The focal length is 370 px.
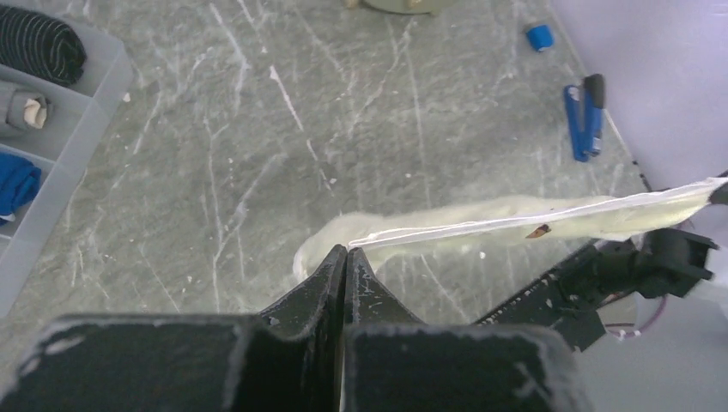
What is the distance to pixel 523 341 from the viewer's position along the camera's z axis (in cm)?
3.3

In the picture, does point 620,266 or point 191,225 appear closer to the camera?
point 191,225

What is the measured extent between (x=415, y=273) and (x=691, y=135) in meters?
0.60

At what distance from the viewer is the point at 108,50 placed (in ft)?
1.27

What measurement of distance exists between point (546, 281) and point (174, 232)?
527mm

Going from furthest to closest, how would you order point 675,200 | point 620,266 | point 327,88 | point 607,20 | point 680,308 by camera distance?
point 607,20 → point 680,308 → point 620,266 → point 327,88 → point 675,200

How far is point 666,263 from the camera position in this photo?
0.47 m

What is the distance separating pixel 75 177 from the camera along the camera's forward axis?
377mm

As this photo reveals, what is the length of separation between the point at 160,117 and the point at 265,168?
0.436ft

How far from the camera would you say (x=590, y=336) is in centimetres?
57.5

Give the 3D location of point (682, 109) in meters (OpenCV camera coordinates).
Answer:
(0.580, -0.180, 0.665)

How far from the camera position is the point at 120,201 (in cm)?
39.5

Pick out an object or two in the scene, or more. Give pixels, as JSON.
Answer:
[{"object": "clear tray", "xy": [111, 81]}]

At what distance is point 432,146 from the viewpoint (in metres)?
0.56

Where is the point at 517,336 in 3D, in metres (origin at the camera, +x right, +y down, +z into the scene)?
(0.014, 0.012, 0.033)

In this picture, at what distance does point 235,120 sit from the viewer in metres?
0.46

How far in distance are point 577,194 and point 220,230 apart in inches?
22.98

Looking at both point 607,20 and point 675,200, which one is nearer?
point 675,200
